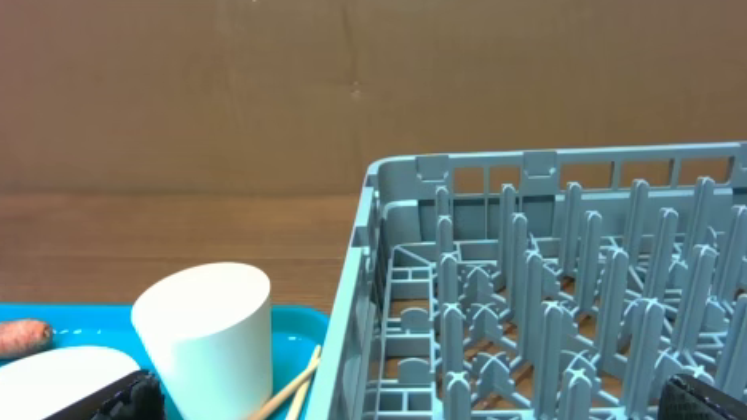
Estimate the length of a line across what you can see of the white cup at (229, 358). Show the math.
Physical span ≈ 9.7 cm
Endpoints: (184, 271), (256, 410)
Span in the image = √((256 − 184)² + (410 − 271)²) = 157 px
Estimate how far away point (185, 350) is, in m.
0.28
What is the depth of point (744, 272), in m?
0.40
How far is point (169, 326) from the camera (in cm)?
28.1
